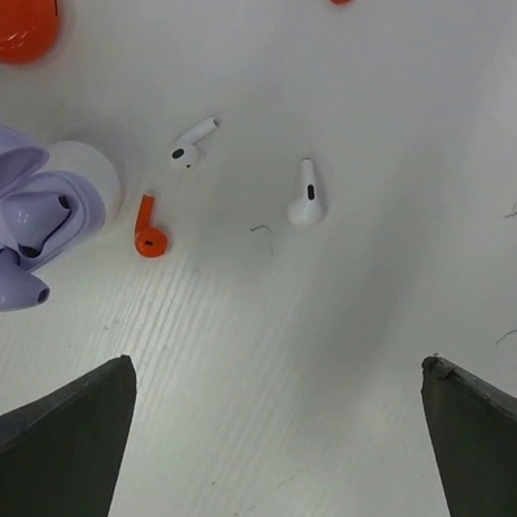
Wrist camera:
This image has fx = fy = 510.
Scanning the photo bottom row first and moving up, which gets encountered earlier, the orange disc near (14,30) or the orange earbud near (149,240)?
the orange earbud

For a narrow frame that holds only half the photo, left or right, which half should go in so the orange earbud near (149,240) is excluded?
right

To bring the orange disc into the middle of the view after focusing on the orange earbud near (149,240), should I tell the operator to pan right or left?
left

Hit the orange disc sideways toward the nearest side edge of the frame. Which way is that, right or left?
left

